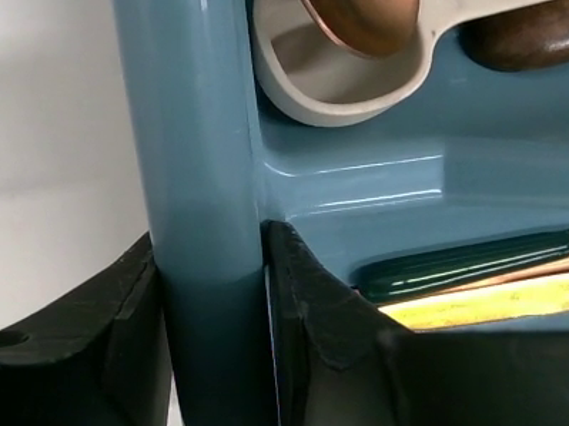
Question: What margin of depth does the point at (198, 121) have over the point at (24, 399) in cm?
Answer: roughly 5.0 centimetres

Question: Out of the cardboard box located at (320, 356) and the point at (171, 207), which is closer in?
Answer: no cardboard box visible

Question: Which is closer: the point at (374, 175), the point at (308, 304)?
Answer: the point at (308, 304)

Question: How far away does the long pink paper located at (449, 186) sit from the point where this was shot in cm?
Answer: can't see any long pink paper

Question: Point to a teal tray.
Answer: (194, 66)

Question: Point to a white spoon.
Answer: (332, 80)

